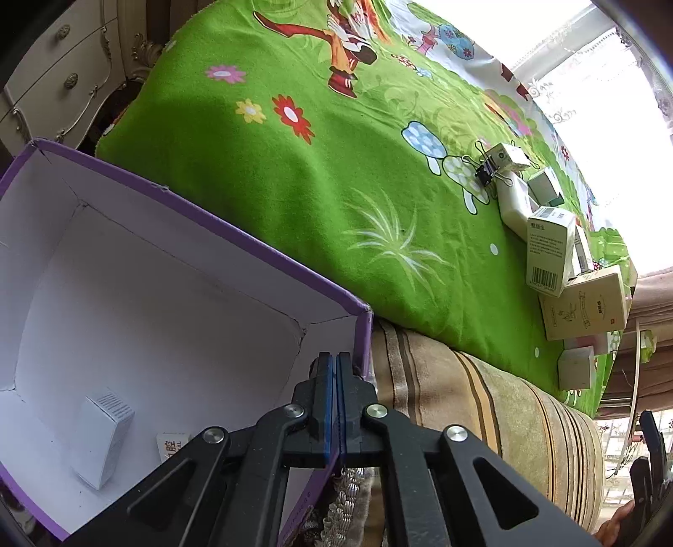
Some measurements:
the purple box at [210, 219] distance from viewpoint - 4.1 inches.
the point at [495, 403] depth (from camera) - 4.3 inches.
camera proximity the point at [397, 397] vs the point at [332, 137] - The point at [397, 397].
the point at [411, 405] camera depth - 4.4 inches.
